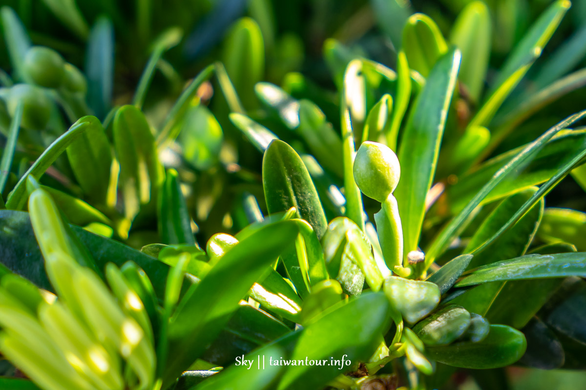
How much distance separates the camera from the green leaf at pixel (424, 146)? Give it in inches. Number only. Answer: 4.5
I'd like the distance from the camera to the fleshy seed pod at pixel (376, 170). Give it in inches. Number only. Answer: 3.6
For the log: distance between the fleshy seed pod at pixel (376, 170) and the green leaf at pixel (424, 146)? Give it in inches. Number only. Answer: 1.1
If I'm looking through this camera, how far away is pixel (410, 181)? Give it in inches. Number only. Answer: 4.4
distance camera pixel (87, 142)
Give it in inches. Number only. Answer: 4.6
